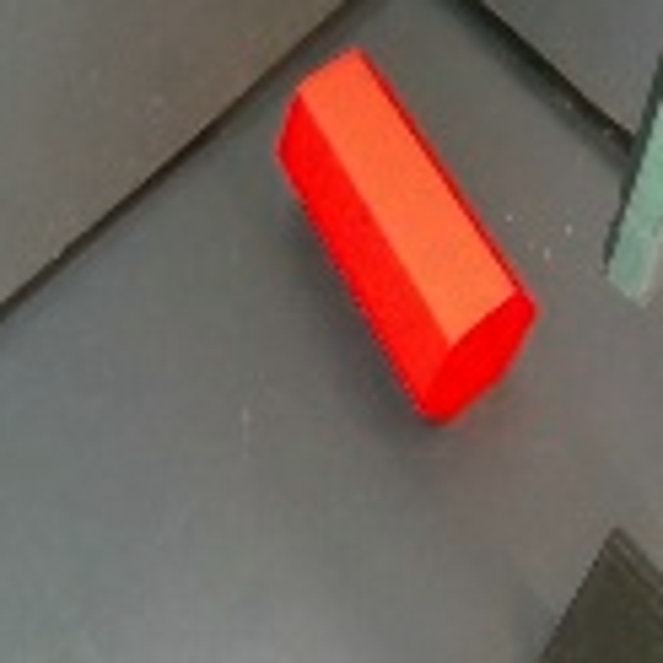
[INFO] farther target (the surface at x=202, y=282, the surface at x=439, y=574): surface at x=202, y=282
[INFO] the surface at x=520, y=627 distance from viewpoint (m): 0.279
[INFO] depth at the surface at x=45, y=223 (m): 0.333
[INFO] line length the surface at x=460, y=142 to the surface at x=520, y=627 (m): 0.152
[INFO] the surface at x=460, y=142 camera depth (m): 0.354
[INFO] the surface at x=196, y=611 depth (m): 0.288
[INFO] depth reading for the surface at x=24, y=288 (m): 0.340
